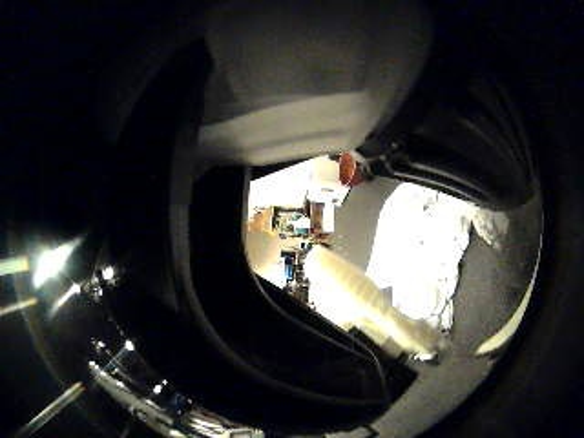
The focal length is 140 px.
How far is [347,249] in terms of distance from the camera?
595 millimetres

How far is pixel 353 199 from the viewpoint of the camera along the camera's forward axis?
0.589 metres

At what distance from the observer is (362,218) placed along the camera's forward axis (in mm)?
487

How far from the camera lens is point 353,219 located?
574 millimetres

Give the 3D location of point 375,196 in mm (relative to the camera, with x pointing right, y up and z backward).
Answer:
(274, 65, -406)

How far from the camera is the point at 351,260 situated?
535 millimetres

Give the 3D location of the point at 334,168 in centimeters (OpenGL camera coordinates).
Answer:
(23.0, 25.1, -69.0)

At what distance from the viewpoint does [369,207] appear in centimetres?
43.8

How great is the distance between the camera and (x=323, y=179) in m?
0.648

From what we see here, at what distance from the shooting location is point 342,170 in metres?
0.536

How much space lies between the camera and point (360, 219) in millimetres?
502
